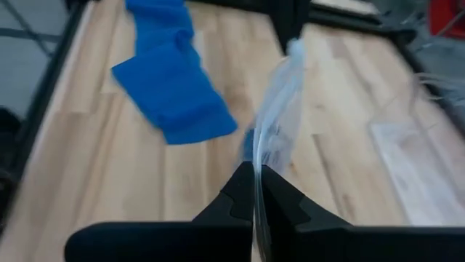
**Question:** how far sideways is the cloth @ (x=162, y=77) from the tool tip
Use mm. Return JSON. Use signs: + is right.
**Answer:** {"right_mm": -116}

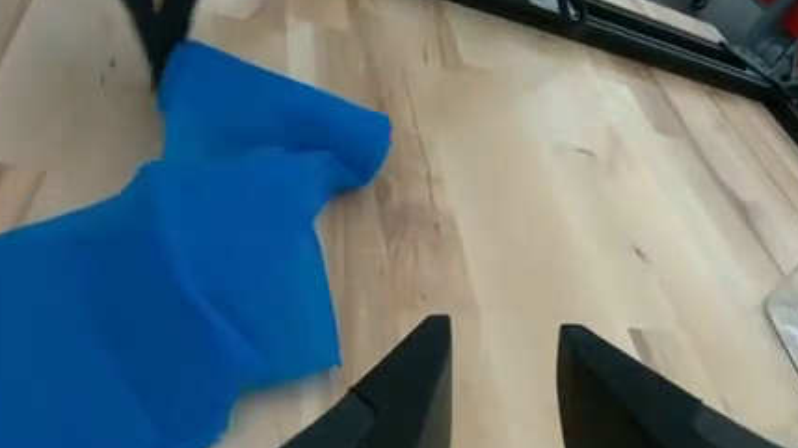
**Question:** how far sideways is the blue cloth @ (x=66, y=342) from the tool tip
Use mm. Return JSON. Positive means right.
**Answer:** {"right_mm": -141}

